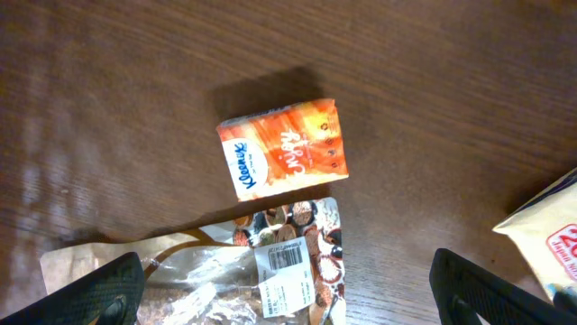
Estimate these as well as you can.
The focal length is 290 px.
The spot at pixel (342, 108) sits 8.1 in from the camera.
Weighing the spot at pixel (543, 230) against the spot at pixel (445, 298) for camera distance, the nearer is the spot at pixel (445, 298).
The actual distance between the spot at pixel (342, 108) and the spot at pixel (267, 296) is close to 5.6 in.
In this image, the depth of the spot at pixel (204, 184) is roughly 8.6 in.
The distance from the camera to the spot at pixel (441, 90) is 8.0 in.
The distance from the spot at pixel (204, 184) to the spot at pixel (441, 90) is 7.2 in.
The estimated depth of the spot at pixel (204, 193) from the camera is 8.6 in.
